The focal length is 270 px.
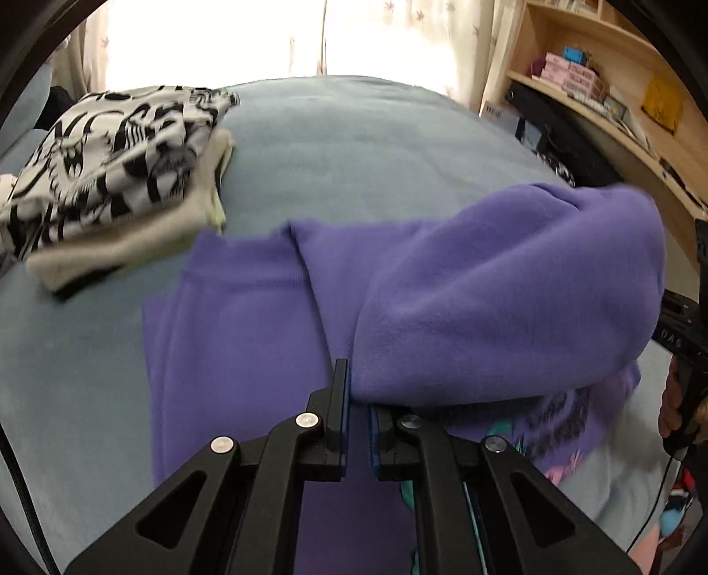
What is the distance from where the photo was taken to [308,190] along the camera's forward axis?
314 mm

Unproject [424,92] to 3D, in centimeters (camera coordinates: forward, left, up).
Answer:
(78.8, -26.3, 79.7)

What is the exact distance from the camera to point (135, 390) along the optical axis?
0.150 m

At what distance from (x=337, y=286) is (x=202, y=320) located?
0.323ft

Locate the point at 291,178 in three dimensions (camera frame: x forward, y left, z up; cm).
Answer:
(32.7, 8.3, 16.2)

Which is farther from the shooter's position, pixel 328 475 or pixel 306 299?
pixel 306 299

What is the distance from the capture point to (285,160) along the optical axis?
35.5cm

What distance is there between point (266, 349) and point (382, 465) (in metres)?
0.119

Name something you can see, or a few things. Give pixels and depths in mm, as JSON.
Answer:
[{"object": "blue bed", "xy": [354, 146], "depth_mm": 407}]

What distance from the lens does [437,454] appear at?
6.4cm

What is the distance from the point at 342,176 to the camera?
34.1 centimetres

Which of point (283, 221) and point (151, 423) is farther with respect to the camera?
point (283, 221)

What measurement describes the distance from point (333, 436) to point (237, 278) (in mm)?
155

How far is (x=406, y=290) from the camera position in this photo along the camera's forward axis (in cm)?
13.0

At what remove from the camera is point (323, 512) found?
4.76 inches

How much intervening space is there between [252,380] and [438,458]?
0.406 ft

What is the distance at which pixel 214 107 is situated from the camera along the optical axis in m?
0.220
